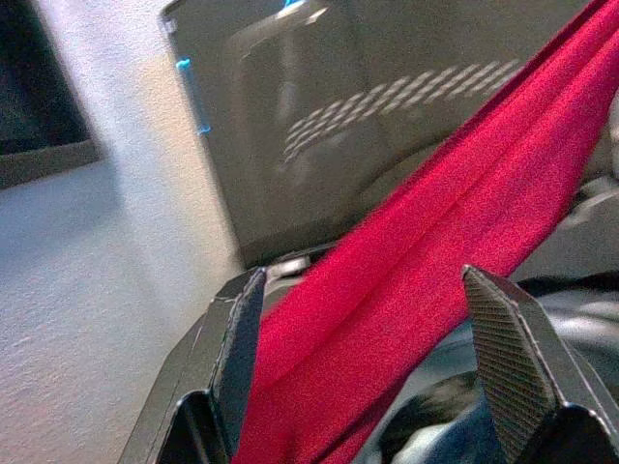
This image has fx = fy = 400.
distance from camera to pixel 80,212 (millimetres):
394
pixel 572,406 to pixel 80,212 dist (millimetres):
432
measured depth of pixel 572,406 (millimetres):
67
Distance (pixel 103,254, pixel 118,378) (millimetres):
130
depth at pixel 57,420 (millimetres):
296
